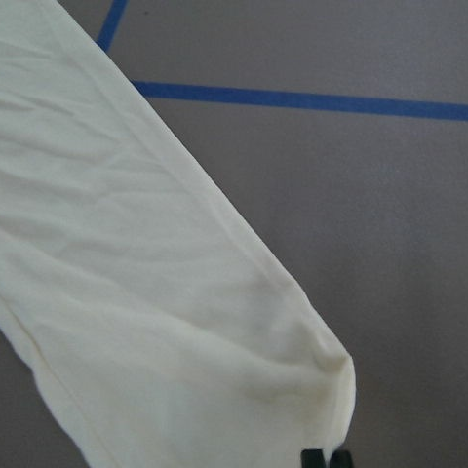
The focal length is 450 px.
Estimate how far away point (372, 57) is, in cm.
25.1
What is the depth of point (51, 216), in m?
0.233
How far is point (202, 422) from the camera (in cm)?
18.8
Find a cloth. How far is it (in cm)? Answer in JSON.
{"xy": [175, 350], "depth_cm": 20.0}
